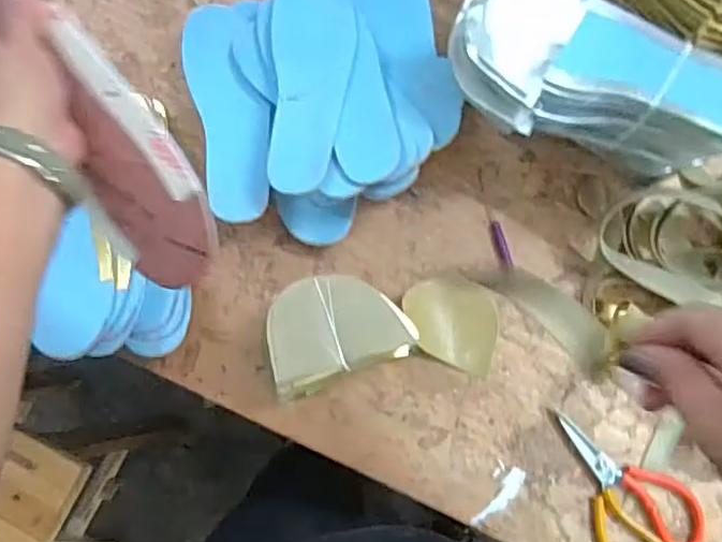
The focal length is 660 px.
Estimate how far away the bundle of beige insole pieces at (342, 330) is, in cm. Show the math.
Opposite edges: (274, 387), (417, 329)
Real span ~ 15.5 cm
Span in pixels = sqrt((417 - 274)**2 + (387 - 329)**2) = 154 px
Depth = focal length * real span / span in pixels = 660 * 15.5 / 154 = 66.4 cm
